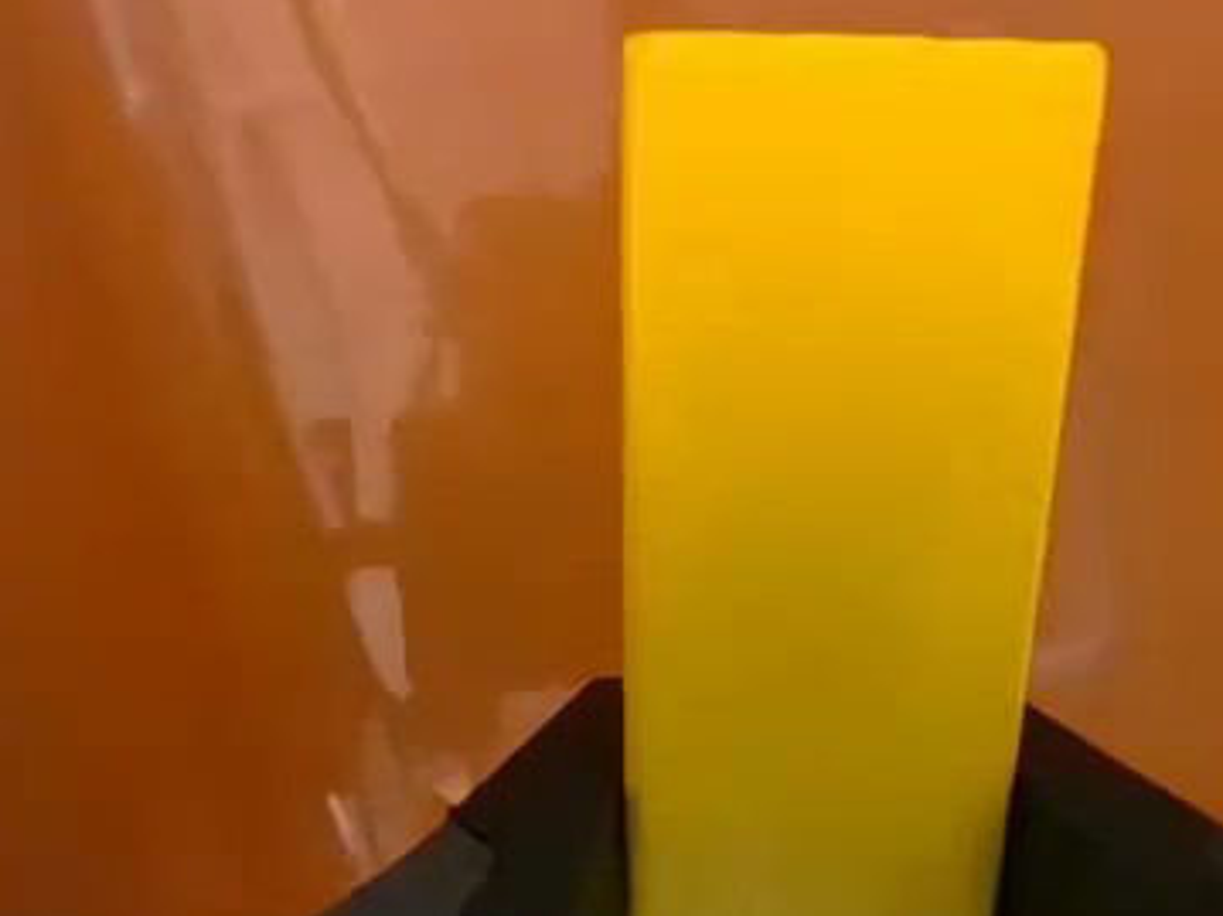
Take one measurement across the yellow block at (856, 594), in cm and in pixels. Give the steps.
Actual span ≈ 2.8 cm
Opposite edges: (628, 594), (1033, 594)
Span in pixels = 1033 − 628 = 405 px
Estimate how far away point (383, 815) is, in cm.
14.5
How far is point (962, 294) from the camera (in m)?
0.07
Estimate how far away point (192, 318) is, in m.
0.13
